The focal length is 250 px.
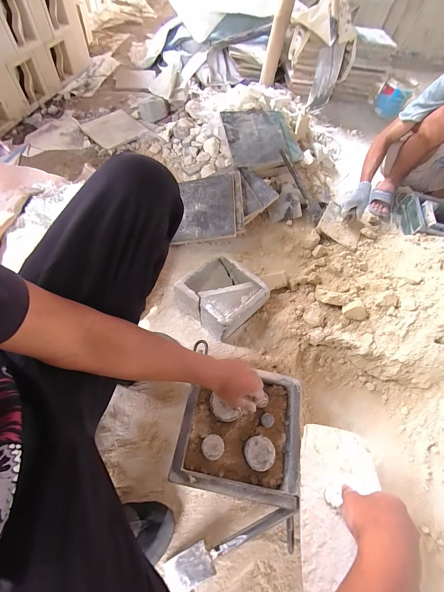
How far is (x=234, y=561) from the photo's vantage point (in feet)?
1.648

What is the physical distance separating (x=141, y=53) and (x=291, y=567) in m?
2.539

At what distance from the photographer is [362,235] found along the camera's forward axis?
98.4cm

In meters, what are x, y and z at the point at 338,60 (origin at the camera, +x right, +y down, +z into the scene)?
(0.618, -1.256, 1.359)

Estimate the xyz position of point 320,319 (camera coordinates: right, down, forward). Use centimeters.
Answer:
(28.0, 6.7, 72.9)

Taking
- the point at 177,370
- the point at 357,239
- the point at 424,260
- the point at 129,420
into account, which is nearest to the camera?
the point at 177,370

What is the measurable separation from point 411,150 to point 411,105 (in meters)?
0.141

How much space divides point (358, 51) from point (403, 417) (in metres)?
1.812

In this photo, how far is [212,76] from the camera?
1.502m

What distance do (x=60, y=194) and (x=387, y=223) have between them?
49.62 inches

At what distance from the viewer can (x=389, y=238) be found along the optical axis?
94.2 cm

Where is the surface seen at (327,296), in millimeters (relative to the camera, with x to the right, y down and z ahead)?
(301, 2, 725)

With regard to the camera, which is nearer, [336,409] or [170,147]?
[336,409]

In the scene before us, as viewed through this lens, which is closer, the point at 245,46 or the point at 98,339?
the point at 98,339

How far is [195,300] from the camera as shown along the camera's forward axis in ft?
2.268

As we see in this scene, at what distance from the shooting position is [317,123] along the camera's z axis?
1.418m

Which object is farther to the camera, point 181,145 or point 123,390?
point 181,145

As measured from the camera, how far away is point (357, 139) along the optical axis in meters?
1.401

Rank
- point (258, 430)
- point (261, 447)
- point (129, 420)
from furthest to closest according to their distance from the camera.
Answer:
point (129, 420), point (258, 430), point (261, 447)

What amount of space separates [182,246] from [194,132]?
65.7 centimetres

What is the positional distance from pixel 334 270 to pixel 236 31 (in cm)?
158.1

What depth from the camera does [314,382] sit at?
0.699m

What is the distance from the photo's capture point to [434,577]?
1.704 feet
